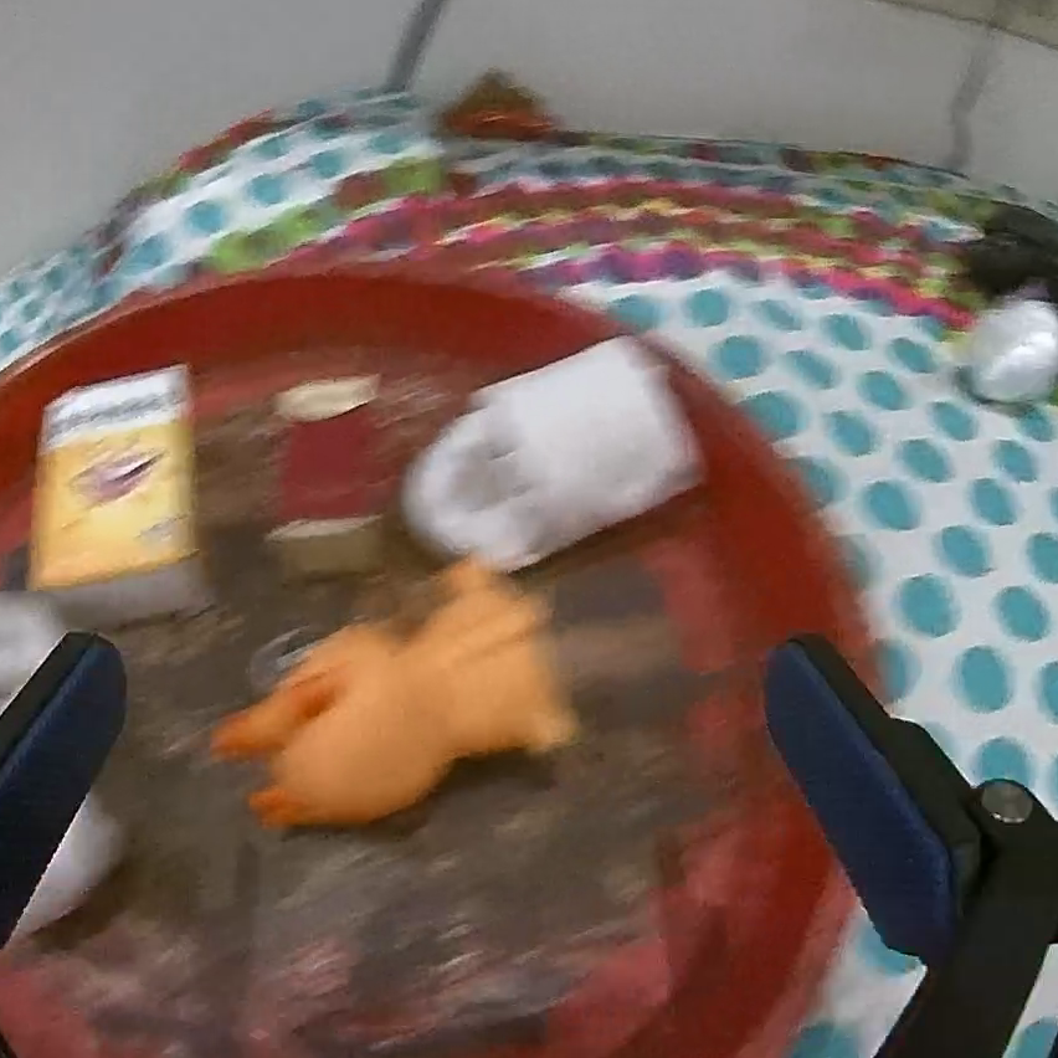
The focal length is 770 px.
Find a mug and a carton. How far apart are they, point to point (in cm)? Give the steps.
Mug: pixel (559, 451), depth ≈ 21.9 cm
Carton: pixel (118, 494), depth ≈ 23.0 cm
Offset across the image ≈ 13.9 cm
Depth offset = 23.0 - 21.9 = 1.1 cm
Straight-line distance = sqrt(offset across the image^2 + depth offset^2) = sqrt(13.9^2 + 1.1^2) = 13.9 cm
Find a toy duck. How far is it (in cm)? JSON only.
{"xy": [411, 717], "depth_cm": 17.0}
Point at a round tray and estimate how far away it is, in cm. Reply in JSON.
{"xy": [746, 445], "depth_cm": 22.8}
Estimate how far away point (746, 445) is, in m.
0.228
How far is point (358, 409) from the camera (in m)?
0.254
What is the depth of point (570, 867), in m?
0.175
